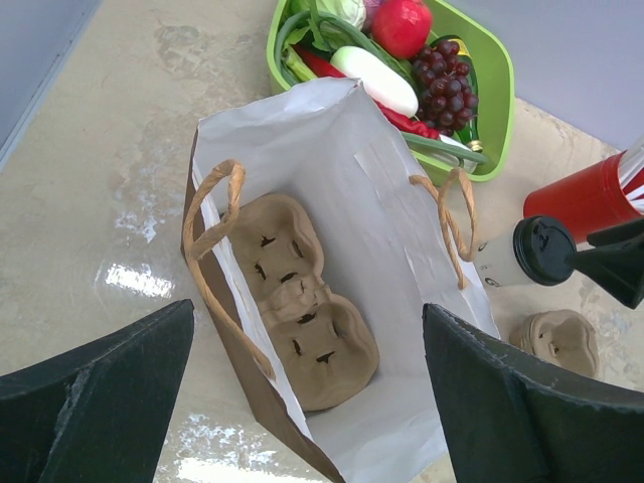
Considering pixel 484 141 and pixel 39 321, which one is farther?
pixel 484 141

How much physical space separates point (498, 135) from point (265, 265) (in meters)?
0.39

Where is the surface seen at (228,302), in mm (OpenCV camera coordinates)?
(-50, 29, 195)

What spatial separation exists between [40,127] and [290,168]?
0.29 m

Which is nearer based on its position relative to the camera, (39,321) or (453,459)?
(453,459)

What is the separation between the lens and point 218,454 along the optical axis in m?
0.40

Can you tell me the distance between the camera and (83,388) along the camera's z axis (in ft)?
0.26

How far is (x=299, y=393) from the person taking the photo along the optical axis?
0.38m

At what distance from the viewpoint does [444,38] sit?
598 millimetres

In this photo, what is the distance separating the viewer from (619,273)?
380mm

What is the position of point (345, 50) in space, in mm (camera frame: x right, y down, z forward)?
(22, -247, 496)

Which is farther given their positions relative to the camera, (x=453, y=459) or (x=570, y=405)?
(x=453, y=459)

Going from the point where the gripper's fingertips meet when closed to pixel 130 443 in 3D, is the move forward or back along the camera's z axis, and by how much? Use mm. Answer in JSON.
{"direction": "back", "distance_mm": 49}

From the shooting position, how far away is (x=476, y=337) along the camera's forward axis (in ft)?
0.34

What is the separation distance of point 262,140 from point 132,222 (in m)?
0.24

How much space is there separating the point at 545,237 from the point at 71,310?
528 millimetres

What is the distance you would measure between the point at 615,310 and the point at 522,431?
738 millimetres

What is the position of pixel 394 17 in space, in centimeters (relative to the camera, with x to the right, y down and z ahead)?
(8.7, -29.7, 50.8)

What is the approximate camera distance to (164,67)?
1.605 feet

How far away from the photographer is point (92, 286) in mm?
399

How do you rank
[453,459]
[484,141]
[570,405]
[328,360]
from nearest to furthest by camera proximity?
[570,405], [453,459], [328,360], [484,141]

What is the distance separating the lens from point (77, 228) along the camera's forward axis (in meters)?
0.41

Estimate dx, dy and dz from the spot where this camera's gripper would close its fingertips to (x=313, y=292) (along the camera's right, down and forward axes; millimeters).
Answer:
(-6, 20, 216)

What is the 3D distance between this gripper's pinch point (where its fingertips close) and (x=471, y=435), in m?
0.07

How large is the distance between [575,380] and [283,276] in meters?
0.34

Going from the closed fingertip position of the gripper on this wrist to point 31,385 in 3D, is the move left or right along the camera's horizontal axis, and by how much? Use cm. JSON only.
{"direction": "left", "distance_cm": 4.6}

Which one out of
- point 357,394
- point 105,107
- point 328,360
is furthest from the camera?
point 105,107
